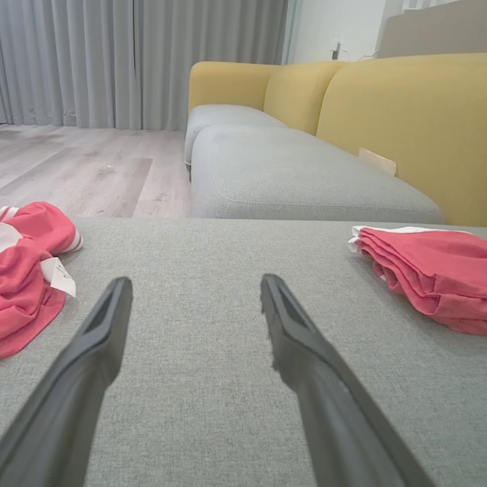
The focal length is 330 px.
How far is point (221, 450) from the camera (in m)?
0.205
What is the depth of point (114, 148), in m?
2.774
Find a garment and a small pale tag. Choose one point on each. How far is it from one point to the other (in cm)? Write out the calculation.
Garment: at (458, 280), depth ≈ 27.5 cm
Small pale tag: at (54, 272), depth ≈ 29.7 cm
Gap in the image plane ≈ 35.0 cm
Depth gap = 29.7 - 27.5 = 2.2 cm
Distance = sqrt(gap in the image plane^2 + depth gap^2) = sqrt(35.0^2 + 2.2^2) = 35.1 cm
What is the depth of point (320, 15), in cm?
243.9
